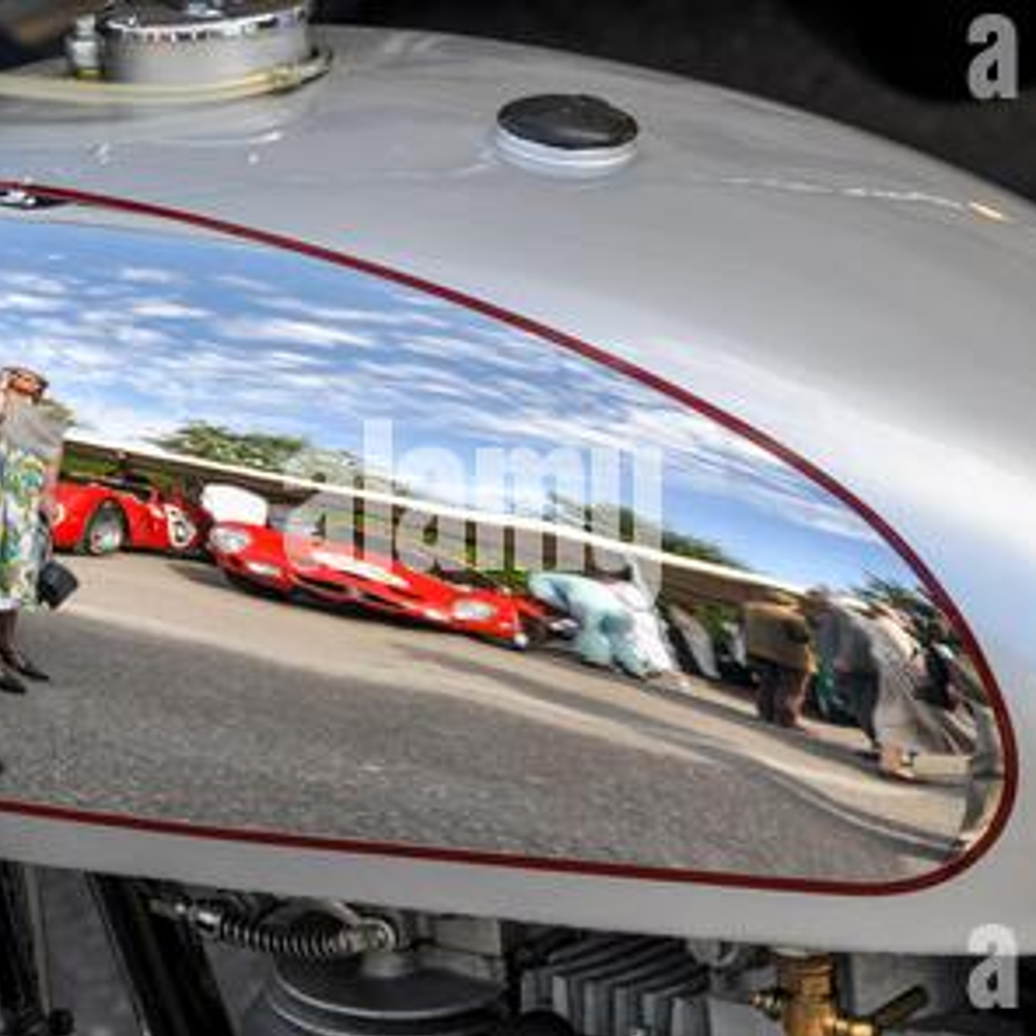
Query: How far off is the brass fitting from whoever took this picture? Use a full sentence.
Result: From where the picture was taken, the brass fitting is about 1196 mm away.
